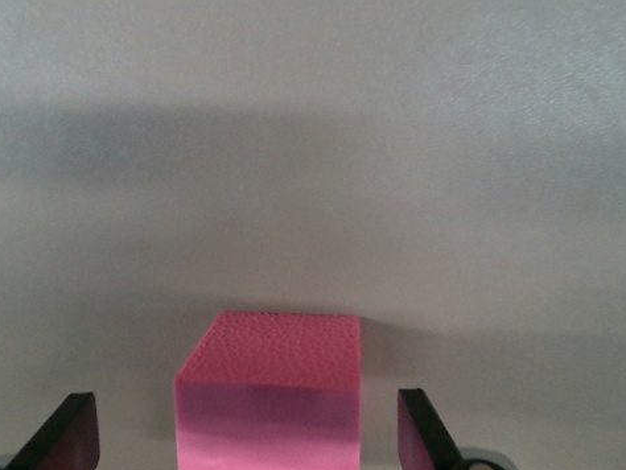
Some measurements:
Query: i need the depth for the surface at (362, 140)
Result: 19.9 centimeters.
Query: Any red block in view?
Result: Yes.
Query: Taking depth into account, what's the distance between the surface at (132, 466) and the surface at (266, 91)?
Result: 18.6 centimeters.
